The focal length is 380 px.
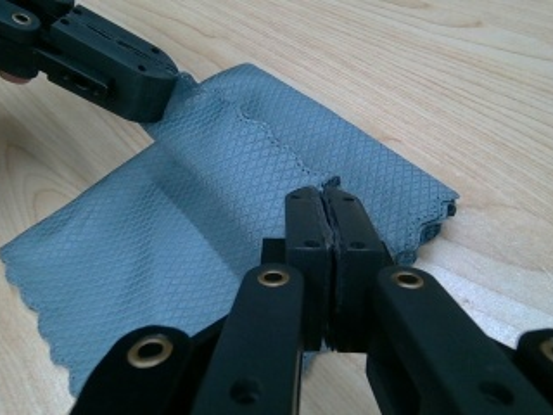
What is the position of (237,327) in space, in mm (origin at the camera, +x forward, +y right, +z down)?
(58, -6, 19)

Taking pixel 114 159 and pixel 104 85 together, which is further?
pixel 114 159

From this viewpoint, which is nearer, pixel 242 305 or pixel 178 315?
pixel 242 305

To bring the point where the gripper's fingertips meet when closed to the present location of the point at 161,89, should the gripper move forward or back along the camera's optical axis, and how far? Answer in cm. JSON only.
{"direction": "forward", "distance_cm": 2.2}

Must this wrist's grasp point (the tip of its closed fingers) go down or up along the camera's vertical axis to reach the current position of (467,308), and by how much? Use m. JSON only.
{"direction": "down", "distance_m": 0.024}

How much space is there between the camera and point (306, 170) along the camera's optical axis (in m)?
0.117

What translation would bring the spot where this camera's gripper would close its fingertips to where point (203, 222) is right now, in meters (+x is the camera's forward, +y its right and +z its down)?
(0.025, -0.039, -0.003)

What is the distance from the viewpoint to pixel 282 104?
165 mm

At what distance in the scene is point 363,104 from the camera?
17.9 cm

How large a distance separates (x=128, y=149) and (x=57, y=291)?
77 millimetres

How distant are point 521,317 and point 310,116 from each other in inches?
4.17

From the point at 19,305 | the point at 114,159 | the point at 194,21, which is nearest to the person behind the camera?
the point at 19,305

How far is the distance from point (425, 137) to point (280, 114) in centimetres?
6.4

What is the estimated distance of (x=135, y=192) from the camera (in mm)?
159

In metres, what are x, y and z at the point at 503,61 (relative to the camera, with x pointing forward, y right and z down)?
(0.180, 0.112, -0.072)

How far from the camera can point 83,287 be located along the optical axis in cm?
13.6

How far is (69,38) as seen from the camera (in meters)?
0.121

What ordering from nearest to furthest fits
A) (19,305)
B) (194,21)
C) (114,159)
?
(19,305), (114,159), (194,21)

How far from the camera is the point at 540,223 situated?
132mm

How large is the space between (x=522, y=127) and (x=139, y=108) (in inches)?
6.15

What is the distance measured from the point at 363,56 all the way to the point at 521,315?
5.72 inches

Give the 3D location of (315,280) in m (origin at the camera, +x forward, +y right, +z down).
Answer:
(0.077, 0.008, 0.015)

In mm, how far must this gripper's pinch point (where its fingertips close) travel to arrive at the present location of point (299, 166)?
22

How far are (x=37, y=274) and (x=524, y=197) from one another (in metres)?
0.191

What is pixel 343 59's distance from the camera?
0.659 feet

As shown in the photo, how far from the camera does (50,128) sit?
207mm

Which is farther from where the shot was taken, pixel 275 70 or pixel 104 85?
pixel 275 70
